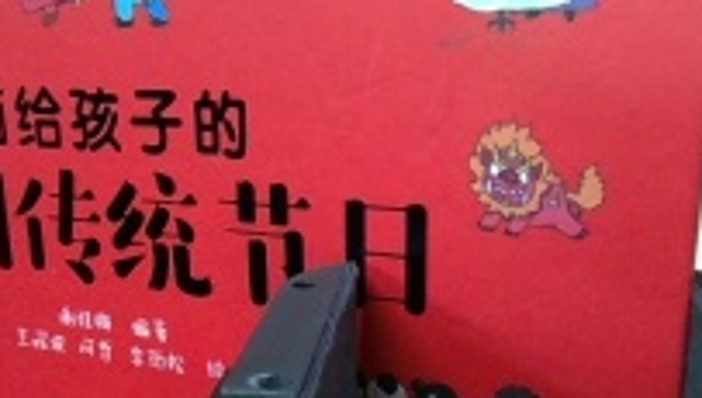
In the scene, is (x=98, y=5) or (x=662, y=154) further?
(x=98, y=5)

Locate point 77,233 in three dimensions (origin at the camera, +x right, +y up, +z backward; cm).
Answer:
(-4.3, -0.6, -12.4)

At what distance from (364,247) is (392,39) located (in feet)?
0.086

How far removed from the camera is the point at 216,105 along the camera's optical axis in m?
0.104

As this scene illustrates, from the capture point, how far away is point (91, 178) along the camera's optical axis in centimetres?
11.9

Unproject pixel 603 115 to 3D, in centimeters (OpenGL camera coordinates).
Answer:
(2.9, 0.9, -8.3)

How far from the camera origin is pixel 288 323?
8.2 cm

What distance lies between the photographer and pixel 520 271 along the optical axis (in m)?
0.089

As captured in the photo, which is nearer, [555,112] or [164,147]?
[555,112]

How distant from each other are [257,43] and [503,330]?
0.158 ft

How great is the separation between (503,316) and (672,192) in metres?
0.025

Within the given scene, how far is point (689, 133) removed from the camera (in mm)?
79

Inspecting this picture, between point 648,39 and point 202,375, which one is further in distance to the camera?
point 202,375

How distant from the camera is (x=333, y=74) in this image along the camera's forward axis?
9.6cm

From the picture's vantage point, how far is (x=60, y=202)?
124mm

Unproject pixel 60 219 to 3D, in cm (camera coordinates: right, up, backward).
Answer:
(-4.6, -0.4, -12.5)

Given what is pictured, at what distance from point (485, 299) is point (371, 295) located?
0.61 inches

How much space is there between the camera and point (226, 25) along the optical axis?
10.2 cm

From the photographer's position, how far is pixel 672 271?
82 millimetres

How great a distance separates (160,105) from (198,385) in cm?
4.2
